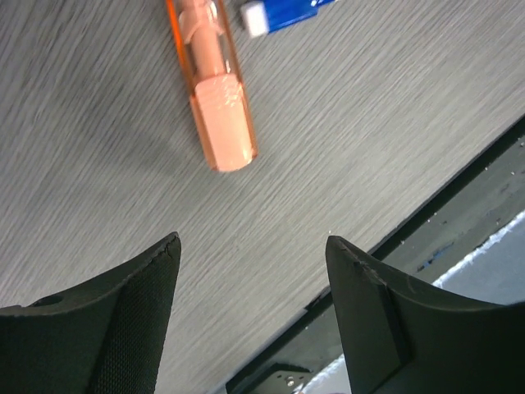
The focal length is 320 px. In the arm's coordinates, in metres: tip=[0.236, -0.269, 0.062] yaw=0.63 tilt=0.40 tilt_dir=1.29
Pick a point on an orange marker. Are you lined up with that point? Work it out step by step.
Orange marker: pixel (217, 90)
Spot straight below the gripper: (229, 181)
Gap right in the picture ~ -0.006 m
Gap up in the picture ~ 0.059 m
Picture right, in the arm's axes = (cos(yaw), sin(yaw)) = (cos(0.63), sin(0.63)) = (0.808, 0.589)
Picture up, in the arm's axes = (-sin(yaw), cos(yaw)) = (-0.589, 0.808)
Move = gap right * picture right + gap up * picture up = -0.006 * (0.808, 0.589) + 0.059 * (-0.589, 0.808) = (-0.040, 0.044) m
New position = tip + move = (0.236, -0.269) + (-0.040, 0.044) = (0.196, -0.225) m
Length of the move = sqrt((-0.040)**2 + 0.044**2) = 0.059 m
Lined up (within 0.02 m)? 0.059 >= 0.02, so no
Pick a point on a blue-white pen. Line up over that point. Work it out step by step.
Blue-white pen: pixel (283, 12)
Spot straight below the gripper: (229, 181)
Gap right in the picture ~ 0.024 m
Gap up in the picture ~ 0.087 m
Picture right, in the arm's axes = (cos(yaw), sin(yaw)) = (cos(0.63), sin(0.63)) = (0.808, 0.589)
Picture up, in the arm's axes = (-sin(yaw), cos(yaw)) = (-0.589, 0.808)
Move = gap right * picture right + gap up * picture up = 0.024 * (0.808, 0.589) + 0.087 * (-0.589, 0.808) = (-0.032, 0.084) m
New position = tip + move = (0.236, -0.269) + (-0.032, 0.084) = (0.204, -0.185) m
Length of the move = sqrt((-0.032)**2 + 0.084**2) = 0.090 m
Lined up already (within 0.02 m)? 0.090 >= 0.02, so no
